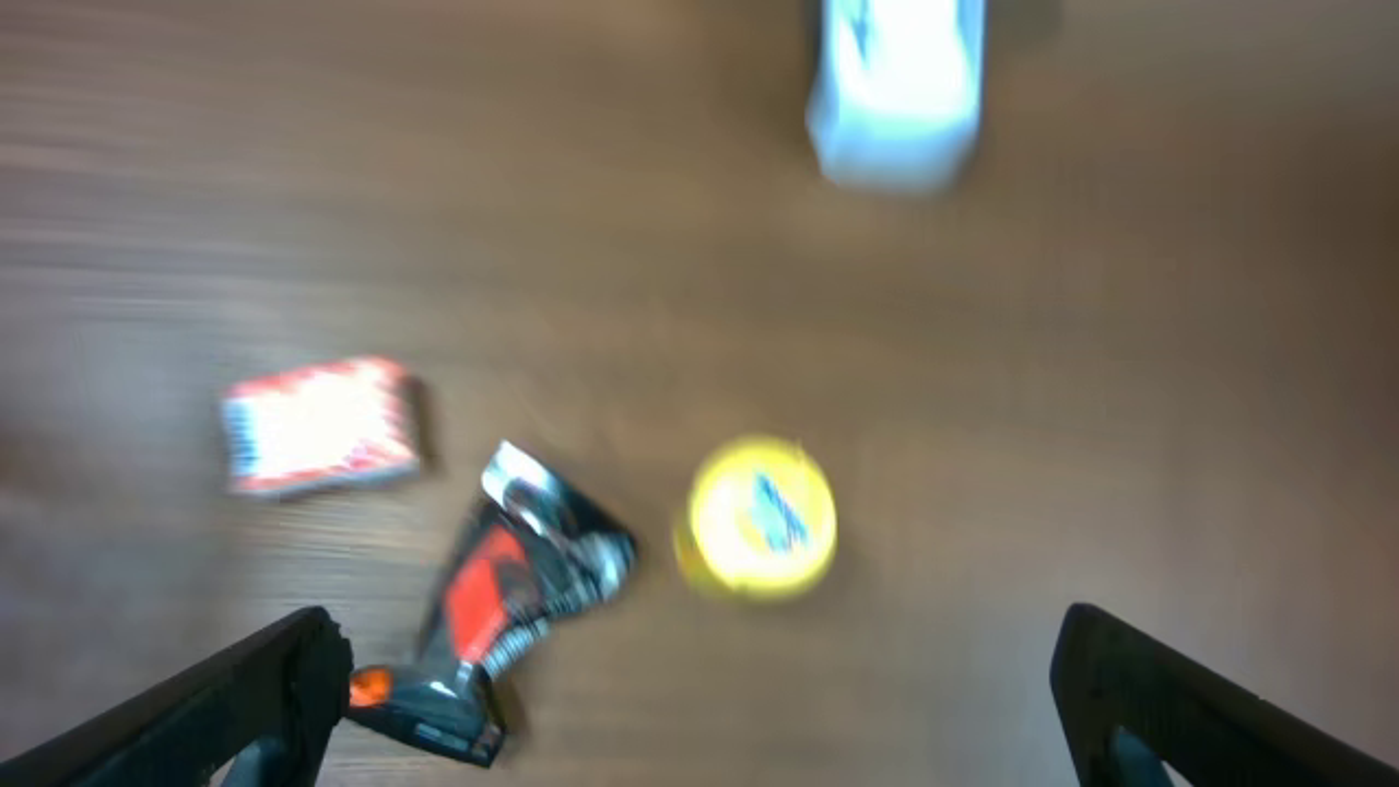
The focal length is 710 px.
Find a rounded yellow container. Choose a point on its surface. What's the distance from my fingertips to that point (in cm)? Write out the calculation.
Where the fingertips would meet: at (693, 646), depth ≈ 9.5 cm
Rounded yellow container: at (755, 536), depth ≈ 27.3 cm
Ahead = object depth − fingertip depth = 27.3 − 9.5 = 17.8 cm
Right of the fingertips ≈ 2.2 cm
Down from the fingertips ≈ 2.1 cm
Total distance = √(ahead² + right² + down²) = √(17.8² + 2.2² + 2.1²) = 18.1 cm
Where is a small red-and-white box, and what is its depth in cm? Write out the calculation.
Position in the image: (318, 418)
Edge pixels: (309, 365), (328, 484)
Size in the image = √((328 − 309)² + (484 − 365)²) = 121 px
True size ≈ 5.7 cm
Depth = focal length × true size ÷ size in the image = 710 × 5.7 ÷ 121 = 33.4 cm
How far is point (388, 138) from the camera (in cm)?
40.8
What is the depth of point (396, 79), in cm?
42.1
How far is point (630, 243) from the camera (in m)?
0.412
